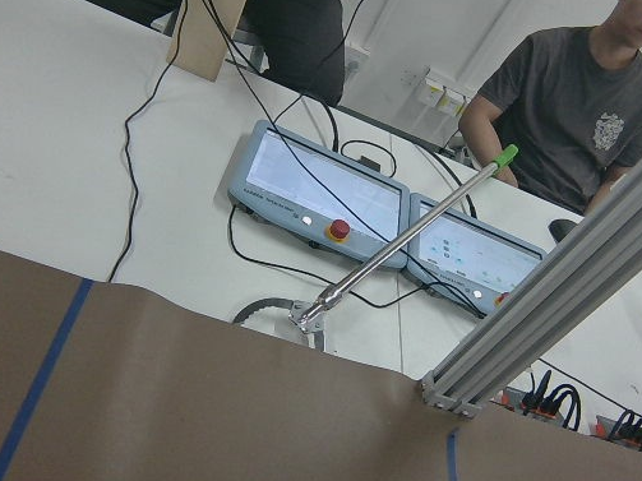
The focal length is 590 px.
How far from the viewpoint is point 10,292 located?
0.537 meters

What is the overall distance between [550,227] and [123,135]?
87.3 cm

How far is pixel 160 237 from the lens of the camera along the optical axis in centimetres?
79.0

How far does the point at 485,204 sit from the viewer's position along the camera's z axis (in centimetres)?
120.9

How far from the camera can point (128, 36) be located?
3.504 feet

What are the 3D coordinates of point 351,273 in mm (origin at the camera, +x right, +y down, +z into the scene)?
(44, 47, 839)

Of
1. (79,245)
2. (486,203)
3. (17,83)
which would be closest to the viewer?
(79,245)

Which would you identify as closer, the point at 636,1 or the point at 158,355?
the point at 158,355

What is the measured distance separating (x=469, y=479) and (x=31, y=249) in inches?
21.48

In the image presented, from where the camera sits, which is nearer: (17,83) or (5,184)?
(5,184)

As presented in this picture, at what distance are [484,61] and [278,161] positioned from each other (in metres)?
1.738

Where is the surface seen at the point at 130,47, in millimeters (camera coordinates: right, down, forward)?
(-331, -336, 1046)

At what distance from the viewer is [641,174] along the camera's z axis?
1.455 feet

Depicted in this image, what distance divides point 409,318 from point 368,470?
34.6cm

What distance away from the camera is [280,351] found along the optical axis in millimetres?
613

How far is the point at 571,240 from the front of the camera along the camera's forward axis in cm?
49.6

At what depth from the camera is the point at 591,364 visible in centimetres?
99.5

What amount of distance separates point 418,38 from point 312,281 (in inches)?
70.05

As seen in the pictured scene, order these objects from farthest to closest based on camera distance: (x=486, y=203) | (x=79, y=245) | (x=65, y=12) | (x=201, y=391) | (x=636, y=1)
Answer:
1. (x=636, y=1)
2. (x=486, y=203)
3. (x=65, y=12)
4. (x=79, y=245)
5. (x=201, y=391)

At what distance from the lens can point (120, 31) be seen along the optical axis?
1.069 meters

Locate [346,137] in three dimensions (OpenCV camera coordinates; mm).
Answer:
(50, -201, 1149)

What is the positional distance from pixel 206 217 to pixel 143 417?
0.386 metres

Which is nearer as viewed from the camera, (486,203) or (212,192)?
(212,192)
